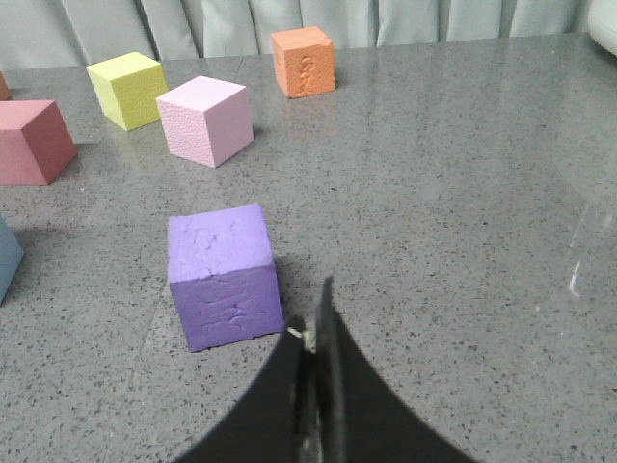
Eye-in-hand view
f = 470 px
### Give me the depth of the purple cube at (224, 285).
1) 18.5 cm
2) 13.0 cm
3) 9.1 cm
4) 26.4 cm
4)

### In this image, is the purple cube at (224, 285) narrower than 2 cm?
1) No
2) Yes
1)

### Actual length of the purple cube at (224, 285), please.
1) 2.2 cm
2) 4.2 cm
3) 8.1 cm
3)

